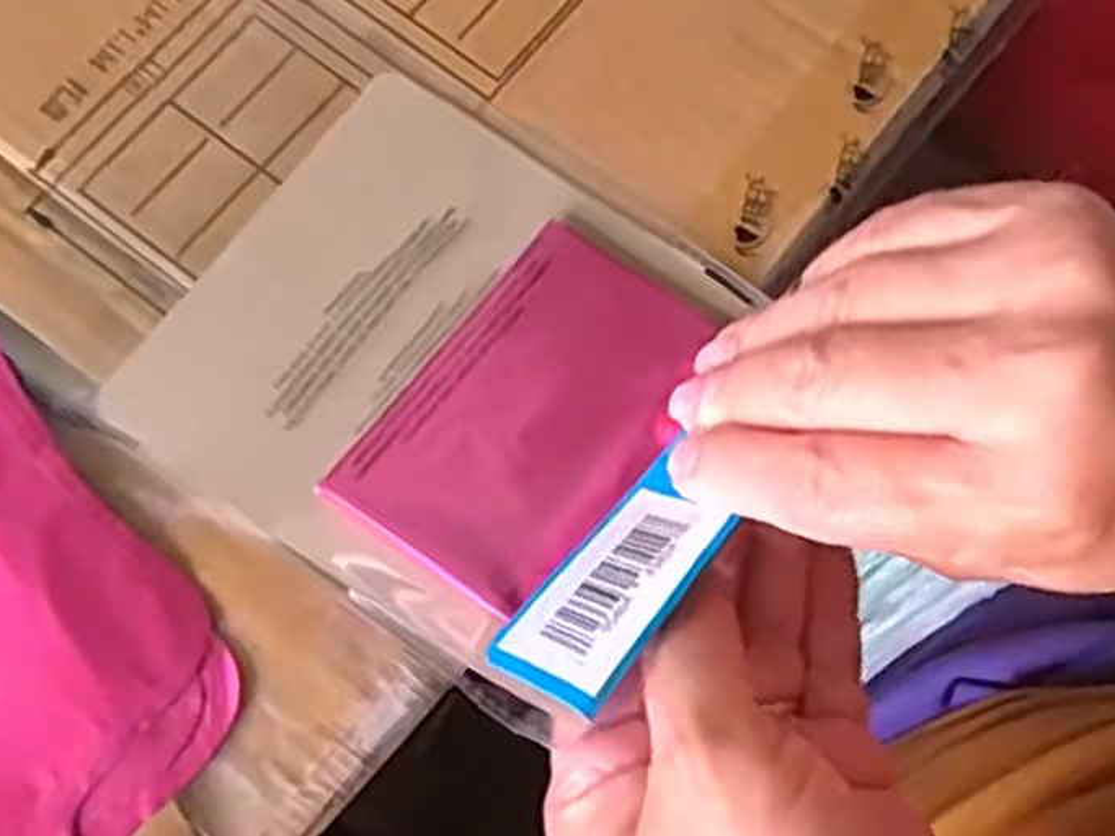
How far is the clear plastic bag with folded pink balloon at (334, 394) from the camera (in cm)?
27.7
